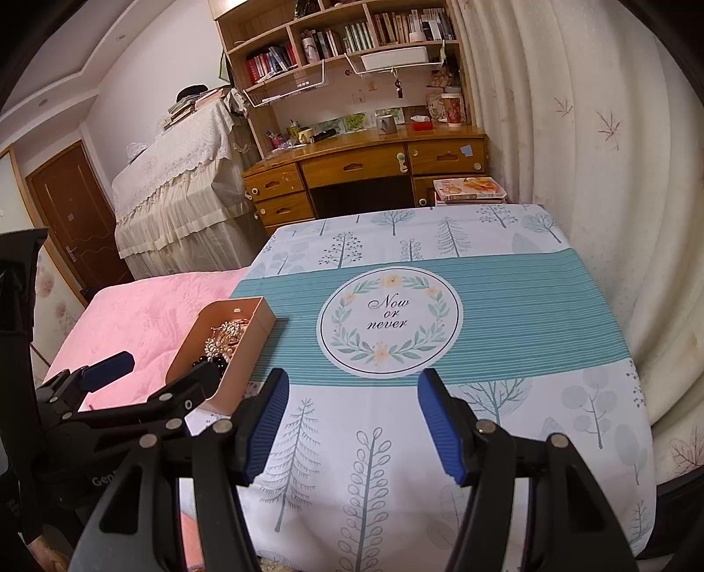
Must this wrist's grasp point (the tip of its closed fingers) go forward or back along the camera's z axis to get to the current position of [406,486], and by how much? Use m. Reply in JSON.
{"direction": "forward", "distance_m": 0.079}

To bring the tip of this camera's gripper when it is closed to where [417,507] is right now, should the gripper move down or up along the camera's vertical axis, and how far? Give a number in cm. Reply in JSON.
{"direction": "down", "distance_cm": 15.1}

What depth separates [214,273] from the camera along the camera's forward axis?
88.8 centimetres

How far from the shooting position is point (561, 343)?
0.261 metres

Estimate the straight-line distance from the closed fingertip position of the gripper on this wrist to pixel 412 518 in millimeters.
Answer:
176

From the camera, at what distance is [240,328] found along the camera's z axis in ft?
1.379

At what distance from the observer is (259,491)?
9.01 inches

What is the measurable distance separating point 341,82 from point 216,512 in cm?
178.8

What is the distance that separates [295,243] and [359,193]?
76.8cm

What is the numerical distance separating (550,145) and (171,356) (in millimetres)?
1118

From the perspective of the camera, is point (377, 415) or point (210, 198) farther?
point (210, 198)

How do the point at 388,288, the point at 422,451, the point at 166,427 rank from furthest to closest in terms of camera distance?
the point at 388,288
the point at 422,451
the point at 166,427

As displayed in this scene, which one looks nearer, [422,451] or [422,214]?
[422,451]

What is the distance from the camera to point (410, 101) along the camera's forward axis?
3.966ft

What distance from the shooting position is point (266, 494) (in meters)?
0.225

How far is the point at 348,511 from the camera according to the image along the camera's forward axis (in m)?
0.201

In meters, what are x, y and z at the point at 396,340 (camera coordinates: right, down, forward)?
(0.055, 0.047, 0.337)

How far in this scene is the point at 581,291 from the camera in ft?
0.989

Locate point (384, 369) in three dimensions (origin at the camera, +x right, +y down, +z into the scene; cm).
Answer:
(3.7, 7.8, 31.2)

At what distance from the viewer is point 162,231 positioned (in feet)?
4.732

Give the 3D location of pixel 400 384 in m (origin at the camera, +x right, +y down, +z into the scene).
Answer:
(0.053, 0.092, 0.293)

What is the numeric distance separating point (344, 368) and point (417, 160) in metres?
1.011

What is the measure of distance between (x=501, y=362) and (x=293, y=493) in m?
0.270

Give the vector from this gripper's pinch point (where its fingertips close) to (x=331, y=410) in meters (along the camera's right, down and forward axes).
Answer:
(-0.026, 0.085, 0.159)

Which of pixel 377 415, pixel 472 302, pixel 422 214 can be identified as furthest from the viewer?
pixel 422 214

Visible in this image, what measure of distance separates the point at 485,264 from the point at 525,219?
195 millimetres
